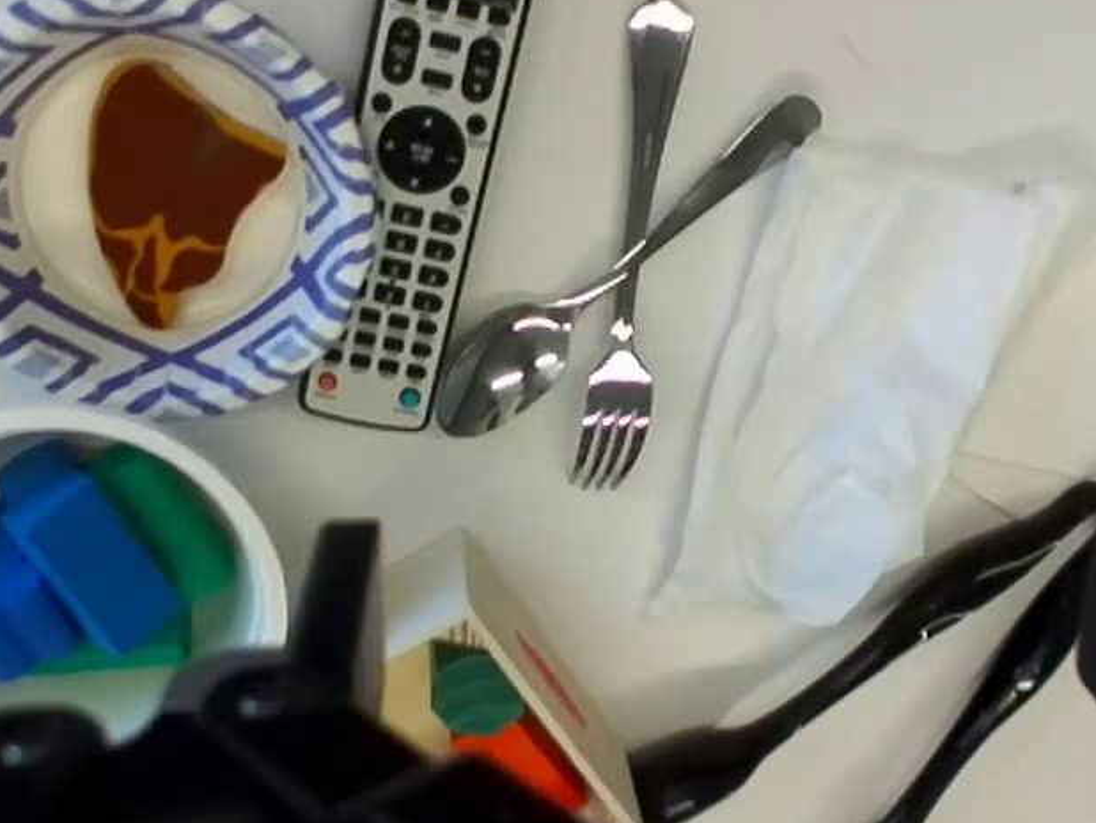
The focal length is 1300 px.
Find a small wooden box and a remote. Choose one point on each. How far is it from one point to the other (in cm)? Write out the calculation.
Small wooden box: pixel (547, 666), depth ≈ 53.1 cm
Remote: pixel (431, 153), depth ≈ 44.5 cm
Difference in the image plane ≈ 19.6 cm
Depth difference = 53.1 − 44.5 = 8.6 cm
Total distance = √(difference in the image plane² + depth difference²) = √(19.6² + 8.6²) = 21.4 cm
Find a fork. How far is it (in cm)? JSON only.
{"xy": [618, 407], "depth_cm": 50.7}
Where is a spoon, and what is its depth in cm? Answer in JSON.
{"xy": [504, 369], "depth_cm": 49.2}
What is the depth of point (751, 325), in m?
0.497
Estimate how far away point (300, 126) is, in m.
0.443
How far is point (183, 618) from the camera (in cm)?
48.3
